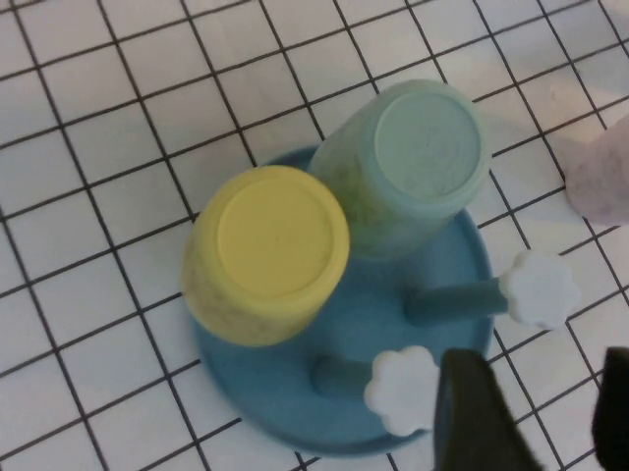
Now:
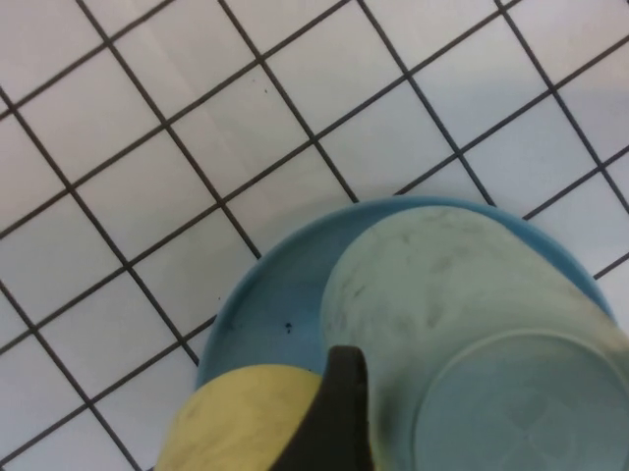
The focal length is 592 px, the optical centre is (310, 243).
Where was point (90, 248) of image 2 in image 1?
[143, 140]
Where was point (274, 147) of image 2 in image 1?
[281, 104]
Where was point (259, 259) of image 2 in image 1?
[256, 167]
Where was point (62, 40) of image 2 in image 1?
[157, 10]
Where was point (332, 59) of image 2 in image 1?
[327, 60]
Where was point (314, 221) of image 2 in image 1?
[300, 151]
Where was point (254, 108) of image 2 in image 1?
[272, 77]
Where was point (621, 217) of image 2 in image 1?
[495, 194]
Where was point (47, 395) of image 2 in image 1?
[85, 234]
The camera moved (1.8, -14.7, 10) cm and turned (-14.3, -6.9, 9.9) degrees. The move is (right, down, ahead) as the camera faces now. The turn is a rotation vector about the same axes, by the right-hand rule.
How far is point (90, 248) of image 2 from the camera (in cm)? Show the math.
Match in image 1: (143, 140)
Lens distortion: small
Corrected for the turn = (143, 140) rotated by (14.3, 6.9, -9.9) degrees = (180, 10)
Parallax in y = 10 − 248 = -238 px
Pixels from centre = 10 − 243 = -233 px
Depth = (focal length × move down − pixels from centre × move ahead) / parallax = (592 × (-14.7) − (-233) × 10) / (-238) = (-8702.4 − (-2330)) / (-238) = -6372.4 / (-238) = 26.8 cm
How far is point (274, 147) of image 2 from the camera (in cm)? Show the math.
Match in image 1: (281, 104)
Lens distortion: small
Corrected for the turn = (281, 104) rotated by (14.3, 6.9, -9.9) degrees = (314, -63)
Parallax in y = -63 − 147 = -210 px
Pixels from centre = -63 − 243 = -306 px
Depth = (focal length × move down − pixels from centre × move ahead) / parallax = (592 × (-14.7) − (-306) × 10) / (-210) = (-8702.4 − (-3060)) / (-210) = -5642.4 / (-210) = 26.9 cm
